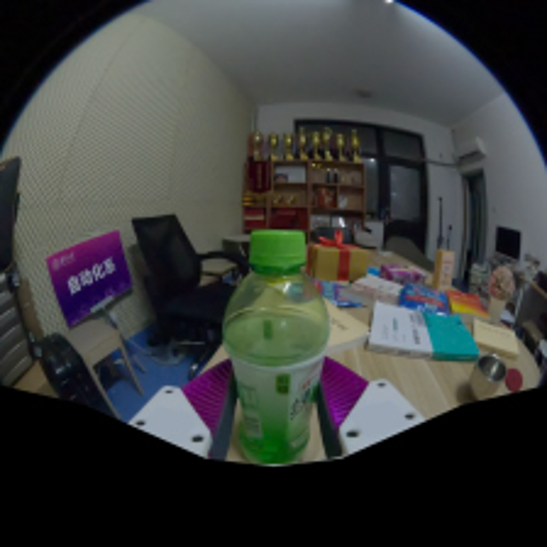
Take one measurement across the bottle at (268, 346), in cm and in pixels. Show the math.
True span ≈ 4.7 cm
Endpoints: (225, 346), (326, 346)
Apparent span = 326 - 225 = 101 px
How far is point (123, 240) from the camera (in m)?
1.152
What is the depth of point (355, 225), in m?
2.973
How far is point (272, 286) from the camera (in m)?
0.095
